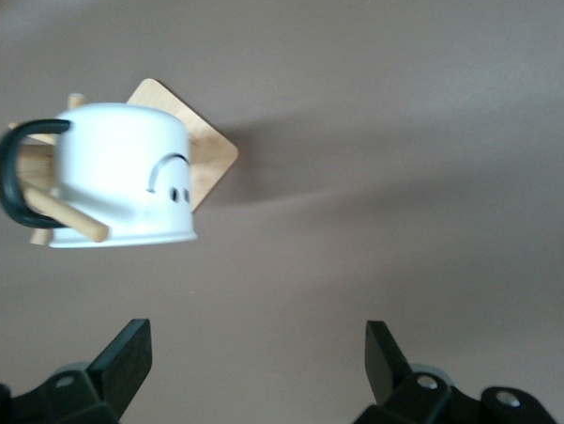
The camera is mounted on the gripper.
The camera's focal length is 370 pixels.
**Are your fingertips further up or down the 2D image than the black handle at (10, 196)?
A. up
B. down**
B

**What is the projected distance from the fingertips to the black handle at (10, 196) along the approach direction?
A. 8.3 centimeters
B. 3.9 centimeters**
B

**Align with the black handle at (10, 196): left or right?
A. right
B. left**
B

